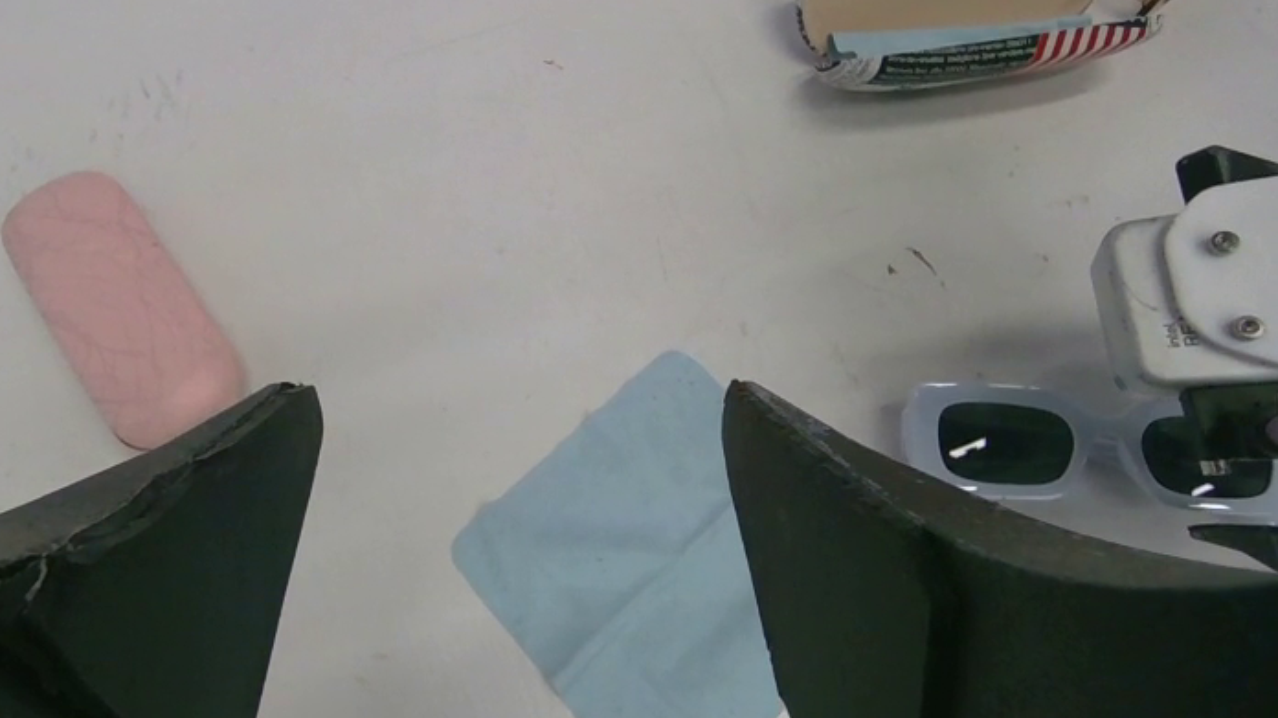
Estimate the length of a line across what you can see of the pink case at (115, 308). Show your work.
Real size: about 5.9 cm
Opposite edges: (60, 345), (177, 268)
Size in pixels = sqrt((177 - 60)^2 + (345 - 268)^2) = 140 px
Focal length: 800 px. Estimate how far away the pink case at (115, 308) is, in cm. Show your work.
Distance from the camera = focal length * real size / size in pixels = 800 * 5.9 / 140 = 33.7 cm
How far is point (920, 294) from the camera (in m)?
0.370
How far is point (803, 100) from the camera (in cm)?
42.3
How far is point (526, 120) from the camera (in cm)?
42.8
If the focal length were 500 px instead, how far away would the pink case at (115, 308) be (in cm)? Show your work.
Distance from the camera = focal length * real size / size in pixels = 500 * 5.9 / 140 = 21.1 cm
